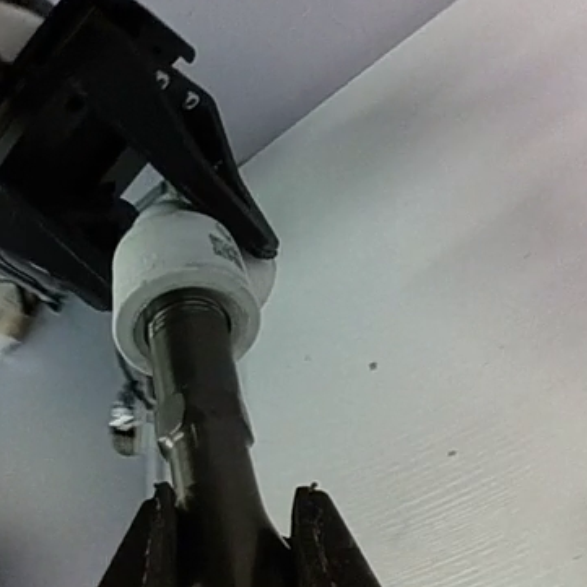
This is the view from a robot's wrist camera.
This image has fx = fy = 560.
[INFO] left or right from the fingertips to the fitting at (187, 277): Left.
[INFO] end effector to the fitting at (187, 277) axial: 5.2 cm.
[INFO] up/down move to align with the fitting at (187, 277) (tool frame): 2.1 cm up.
